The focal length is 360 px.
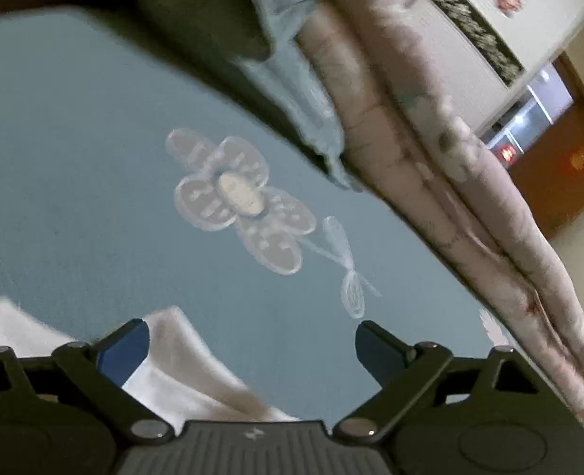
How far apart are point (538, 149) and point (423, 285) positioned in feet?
10.064

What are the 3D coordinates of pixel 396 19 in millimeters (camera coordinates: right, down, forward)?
(156, -306, 421)

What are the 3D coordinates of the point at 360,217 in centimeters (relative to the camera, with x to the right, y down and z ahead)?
(8.8, -2.6, 45.5)

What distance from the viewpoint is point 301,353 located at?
230 millimetres

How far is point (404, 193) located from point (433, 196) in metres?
0.053

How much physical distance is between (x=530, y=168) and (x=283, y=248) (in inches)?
123.90

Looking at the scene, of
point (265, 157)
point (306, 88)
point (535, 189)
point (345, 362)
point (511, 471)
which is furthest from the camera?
point (535, 189)

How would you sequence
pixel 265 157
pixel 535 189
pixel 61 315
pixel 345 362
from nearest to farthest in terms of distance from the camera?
1. pixel 61 315
2. pixel 345 362
3. pixel 265 157
4. pixel 535 189

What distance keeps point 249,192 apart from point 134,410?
10.26 inches

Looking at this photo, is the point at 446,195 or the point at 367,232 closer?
the point at 367,232

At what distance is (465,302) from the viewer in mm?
568

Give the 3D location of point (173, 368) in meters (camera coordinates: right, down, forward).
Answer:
(-0.052, 0.059, 0.145)

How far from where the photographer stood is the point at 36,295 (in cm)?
13.0

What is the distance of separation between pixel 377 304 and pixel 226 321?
188mm

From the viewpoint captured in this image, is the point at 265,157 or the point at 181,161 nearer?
the point at 181,161

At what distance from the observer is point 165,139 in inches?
10.90

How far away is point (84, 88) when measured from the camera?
0.243 m

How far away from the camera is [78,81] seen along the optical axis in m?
0.242

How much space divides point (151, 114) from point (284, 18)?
224 mm

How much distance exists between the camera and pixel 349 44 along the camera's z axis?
0.442m

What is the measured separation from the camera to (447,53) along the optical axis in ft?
5.681

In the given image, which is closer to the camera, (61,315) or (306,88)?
(61,315)

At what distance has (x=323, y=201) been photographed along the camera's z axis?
40.8 centimetres
